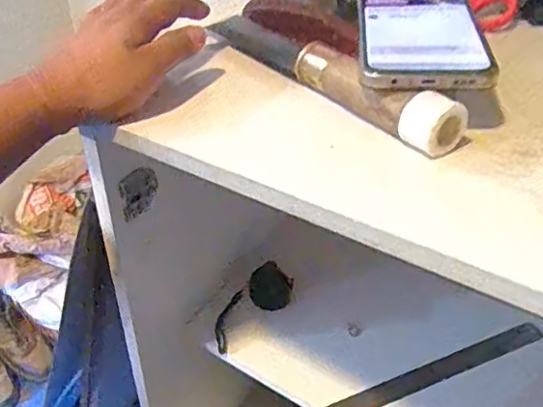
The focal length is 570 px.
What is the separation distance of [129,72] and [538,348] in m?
0.632

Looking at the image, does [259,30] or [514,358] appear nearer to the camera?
[259,30]

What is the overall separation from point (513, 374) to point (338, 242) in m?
0.267

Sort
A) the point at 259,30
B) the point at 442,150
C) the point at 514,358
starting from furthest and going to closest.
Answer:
the point at 514,358
the point at 259,30
the point at 442,150

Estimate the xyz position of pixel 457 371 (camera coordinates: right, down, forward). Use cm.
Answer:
(22.6, 21.1, 74.2)

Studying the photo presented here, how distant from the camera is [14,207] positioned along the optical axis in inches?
49.24

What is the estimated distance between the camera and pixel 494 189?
354 mm

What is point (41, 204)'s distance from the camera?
1.290 meters

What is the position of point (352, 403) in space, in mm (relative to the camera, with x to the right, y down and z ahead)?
(93, 239, 689)

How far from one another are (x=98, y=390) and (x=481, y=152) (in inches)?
41.64

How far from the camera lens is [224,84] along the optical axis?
0.453m

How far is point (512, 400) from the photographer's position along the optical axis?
0.723 meters

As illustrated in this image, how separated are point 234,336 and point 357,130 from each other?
450mm

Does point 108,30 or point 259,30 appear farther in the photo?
point 259,30

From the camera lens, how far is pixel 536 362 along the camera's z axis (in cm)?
75.4

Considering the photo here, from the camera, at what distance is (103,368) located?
1.201 meters

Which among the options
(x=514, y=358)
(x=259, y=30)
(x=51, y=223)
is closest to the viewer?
(x=259, y=30)

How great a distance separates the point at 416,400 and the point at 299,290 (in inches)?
8.10

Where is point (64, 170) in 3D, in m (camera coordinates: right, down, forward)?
(-0.479, -0.076, 1.263)

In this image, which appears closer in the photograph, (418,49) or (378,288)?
(418,49)

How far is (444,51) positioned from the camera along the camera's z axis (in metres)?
0.394

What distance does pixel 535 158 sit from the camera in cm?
37.9

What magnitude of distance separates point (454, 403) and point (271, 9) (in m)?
0.510
